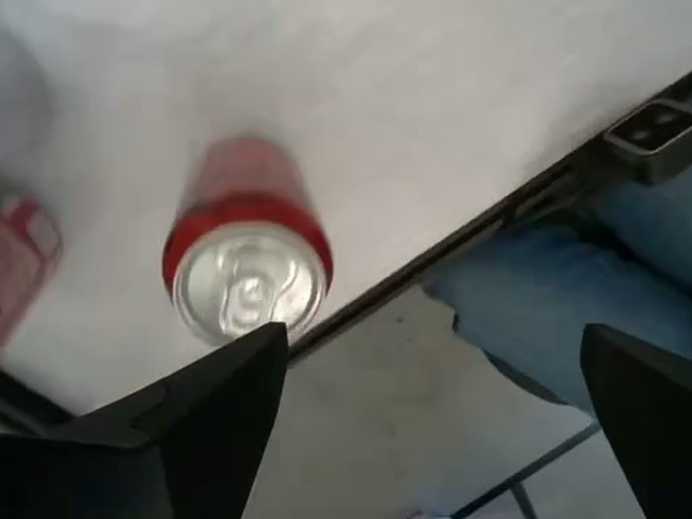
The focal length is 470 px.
Range to the red can near (245, 274)? [centimeters] Format: JSON
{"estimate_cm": 16.2}
The spot at pixel (101, 134) to the red can near (245, 274), how far? [centimeters] Format: JSON
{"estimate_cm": 14.5}
Estimate the depth separation of the spot at pixel (64, 366) relative to the spot at pixel (691, 473). [centimeters] Format: JSON
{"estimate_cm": 24.4}
What distance separates the spot at pixel (3, 183) from the camera? [centimeters] Format: JSON
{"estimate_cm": 25.2}
